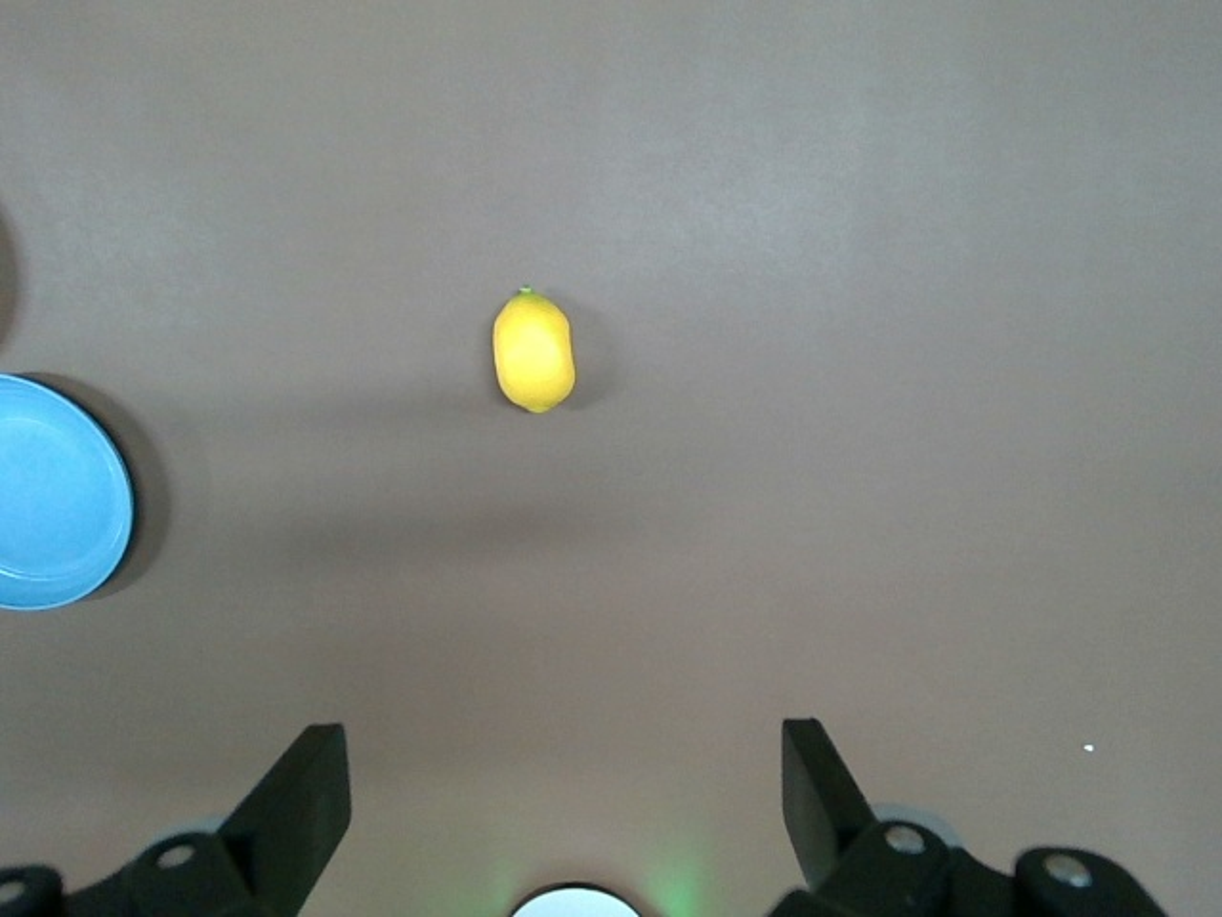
[INFO] length of the lemon: 0.093 m
[INFO] grip width for the lemon: 0.054 m
[INFO] d(the blue plate at x=65, y=486, the lemon at x=531, y=342): 0.414 m
